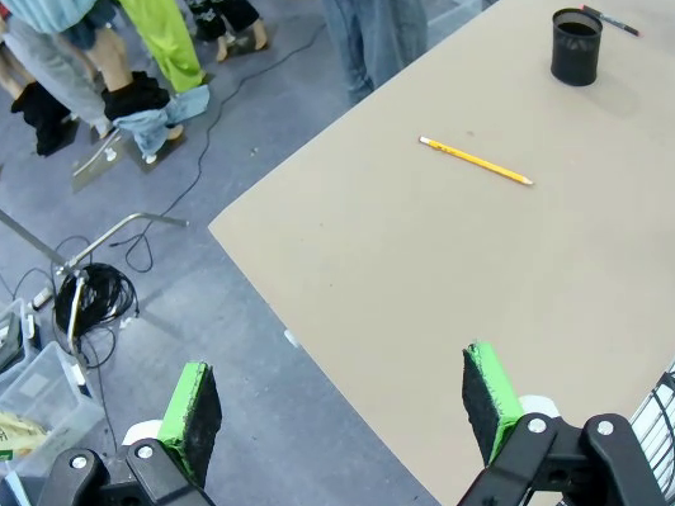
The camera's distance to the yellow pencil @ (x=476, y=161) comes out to 2.0 ft.
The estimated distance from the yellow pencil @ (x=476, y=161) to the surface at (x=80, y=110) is 8.4 ft.
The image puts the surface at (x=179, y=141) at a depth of 7.4 ft.
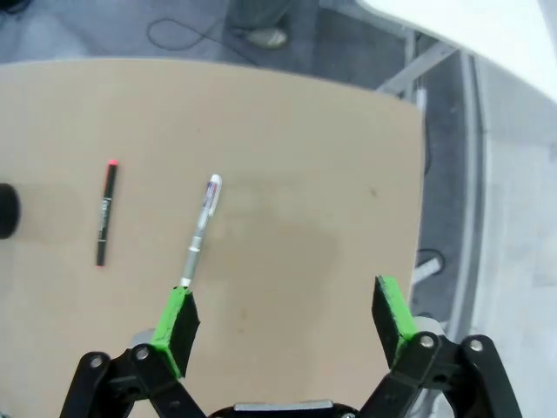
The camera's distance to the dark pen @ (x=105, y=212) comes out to 1.1 ft.
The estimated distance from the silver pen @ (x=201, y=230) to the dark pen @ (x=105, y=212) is 0.4 ft.
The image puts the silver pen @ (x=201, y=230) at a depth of 1.2 ft.
